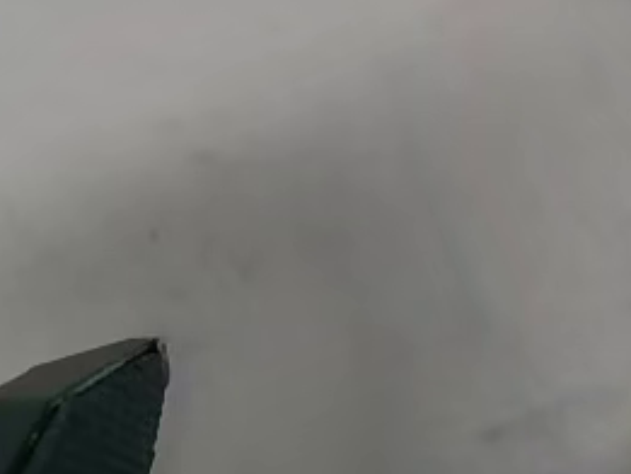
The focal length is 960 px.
> Depth-wise, which is further back, the spot at pixel 80,419 or the spot at pixel 296,438?
The spot at pixel 296,438
> depth from camera for the spot at pixel 506,308
Report lengths in inches.
Approximately 4.6 inches
> Let me know the depth of the spot at pixel 612,344. Report lengths in inches.
Approximately 4.4 inches
> please estimate depth for the spot at pixel 559,293
Report lengths in inches.
Approximately 4.6 inches
> I'm wondering how far the spot at pixel 80,419 is from the spot at pixel 506,308. Report lengths in inches.
Approximately 2.2 inches
> If I'm looking through this camera, how far away is the spot at pixel 562,308, in inches?
Approximately 4.5 inches
